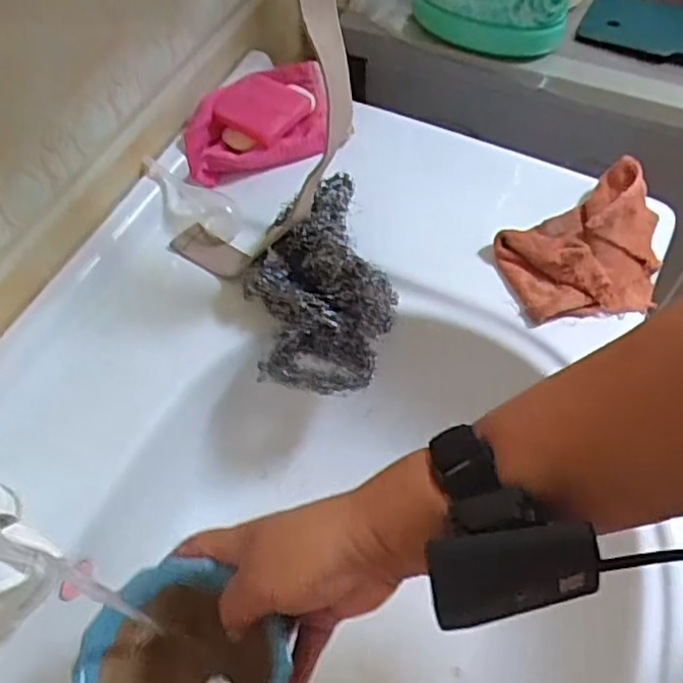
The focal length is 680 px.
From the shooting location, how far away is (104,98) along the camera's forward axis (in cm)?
48.8

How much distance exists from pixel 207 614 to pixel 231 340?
0.186 m

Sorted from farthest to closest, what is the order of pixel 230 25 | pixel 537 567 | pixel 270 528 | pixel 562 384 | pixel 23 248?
pixel 230 25 → pixel 23 248 → pixel 270 528 → pixel 562 384 → pixel 537 567

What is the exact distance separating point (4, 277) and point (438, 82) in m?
0.429

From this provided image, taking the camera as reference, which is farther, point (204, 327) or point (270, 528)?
point (204, 327)

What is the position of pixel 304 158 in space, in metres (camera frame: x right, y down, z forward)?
(-0.031, -0.152, 0.562)

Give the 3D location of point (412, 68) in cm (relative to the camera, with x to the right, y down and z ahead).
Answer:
(6.9, -26.6, 66.1)

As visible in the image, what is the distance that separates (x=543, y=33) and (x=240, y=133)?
0.923 feet

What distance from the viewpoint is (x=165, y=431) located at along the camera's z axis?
1.559 feet

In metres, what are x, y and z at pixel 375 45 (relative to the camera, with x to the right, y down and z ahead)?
(0.033, -0.287, 0.659)

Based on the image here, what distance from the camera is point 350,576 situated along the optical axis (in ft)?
1.074

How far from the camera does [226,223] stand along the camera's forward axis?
535 mm

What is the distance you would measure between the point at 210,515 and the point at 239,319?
6.14 inches

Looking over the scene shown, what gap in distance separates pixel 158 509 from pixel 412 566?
0.232m

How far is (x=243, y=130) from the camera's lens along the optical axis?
56.4cm

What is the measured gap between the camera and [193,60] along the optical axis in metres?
0.573

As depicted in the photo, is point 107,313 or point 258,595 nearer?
point 258,595

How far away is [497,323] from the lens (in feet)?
1.605

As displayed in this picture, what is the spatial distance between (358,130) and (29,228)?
0.276m

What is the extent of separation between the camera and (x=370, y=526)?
12.73 inches

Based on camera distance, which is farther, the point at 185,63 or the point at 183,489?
the point at 185,63

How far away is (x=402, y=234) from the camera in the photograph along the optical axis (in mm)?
688

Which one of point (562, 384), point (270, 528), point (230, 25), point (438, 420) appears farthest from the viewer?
point (230, 25)
